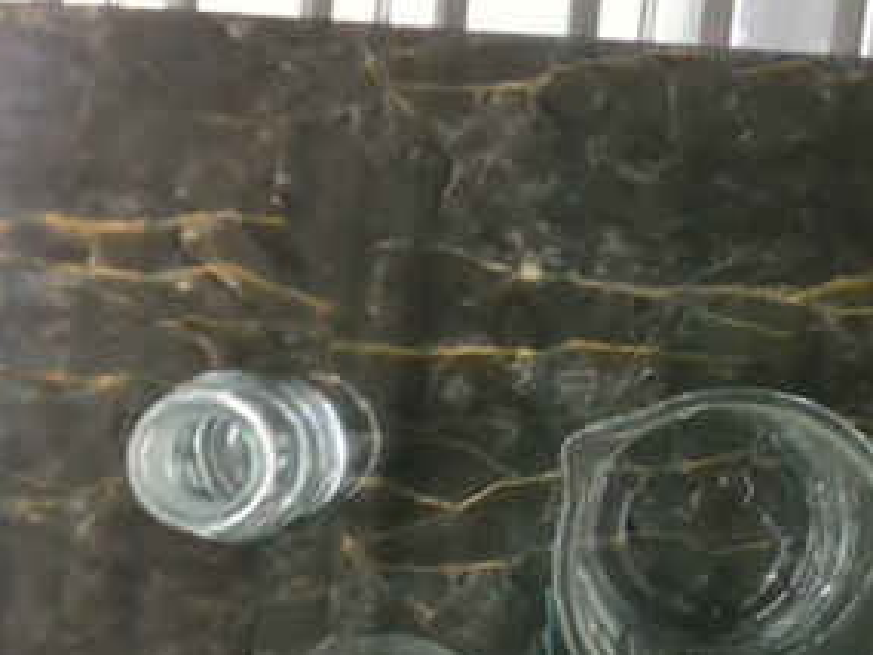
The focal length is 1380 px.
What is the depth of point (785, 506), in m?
0.416
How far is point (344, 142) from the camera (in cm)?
41.0
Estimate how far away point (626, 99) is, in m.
0.411
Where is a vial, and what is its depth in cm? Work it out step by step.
Position in the image: (249, 454)
Opposite edges: (251, 374), (251, 540)
Apparent span = 540 - 374 = 166 px
Actual span ~ 4.3 cm
Depth = focal length * actual span / apparent span = 1380 * 4.3 / 166 = 35.7 cm
